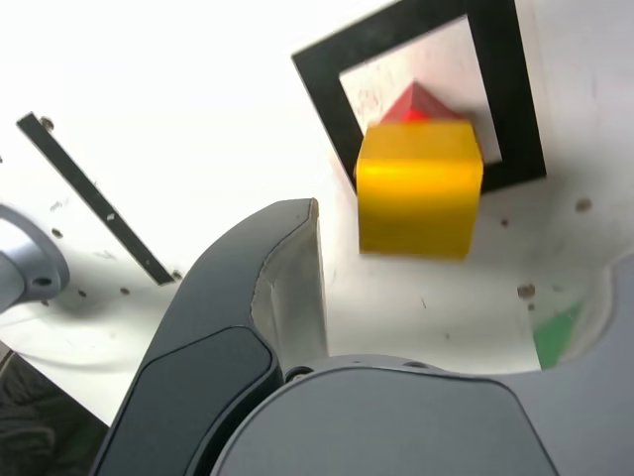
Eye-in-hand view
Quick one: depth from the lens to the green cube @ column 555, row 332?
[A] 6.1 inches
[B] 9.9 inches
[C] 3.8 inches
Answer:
B
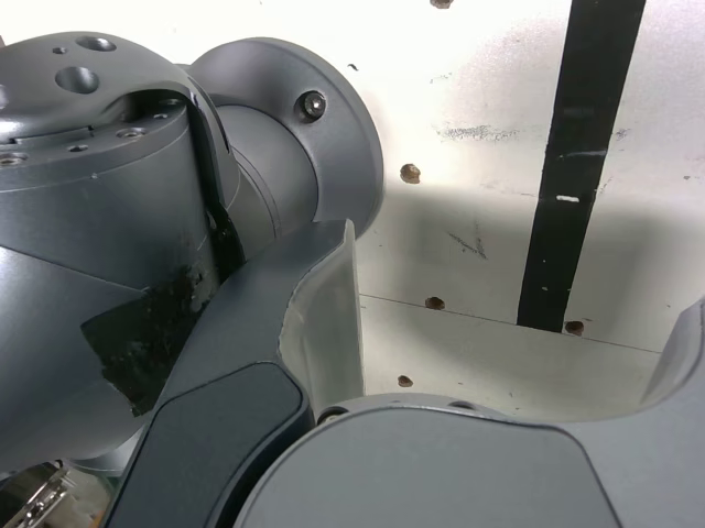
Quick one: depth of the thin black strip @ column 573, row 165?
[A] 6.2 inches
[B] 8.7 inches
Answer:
A
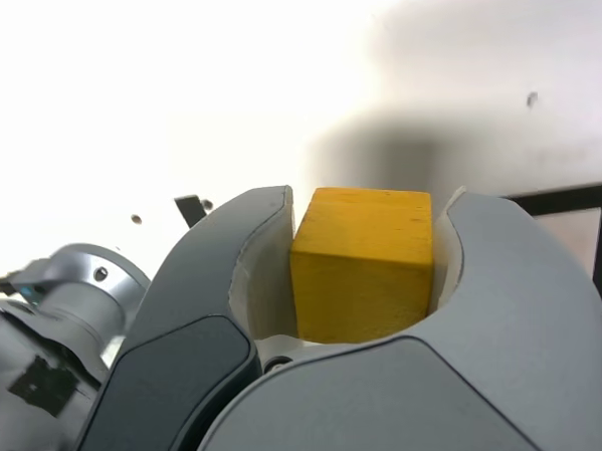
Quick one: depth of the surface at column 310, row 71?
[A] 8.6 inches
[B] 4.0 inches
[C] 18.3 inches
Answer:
A
